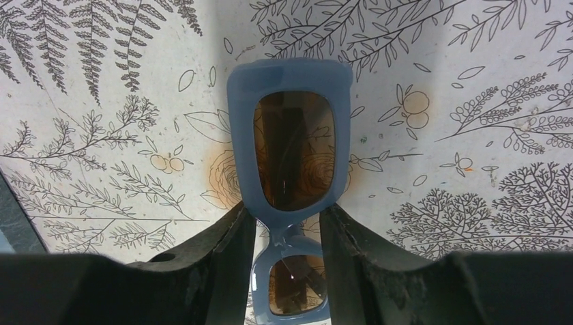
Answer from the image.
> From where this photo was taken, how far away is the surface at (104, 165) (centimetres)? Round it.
17 centimetres.
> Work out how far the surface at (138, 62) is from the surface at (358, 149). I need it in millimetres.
107 millimetres.
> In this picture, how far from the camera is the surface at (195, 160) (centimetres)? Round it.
15 centimetres.
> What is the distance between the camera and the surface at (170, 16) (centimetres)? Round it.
12 centimetres.
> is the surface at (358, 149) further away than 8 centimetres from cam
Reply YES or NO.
YES.
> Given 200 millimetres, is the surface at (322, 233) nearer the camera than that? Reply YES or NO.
YES.
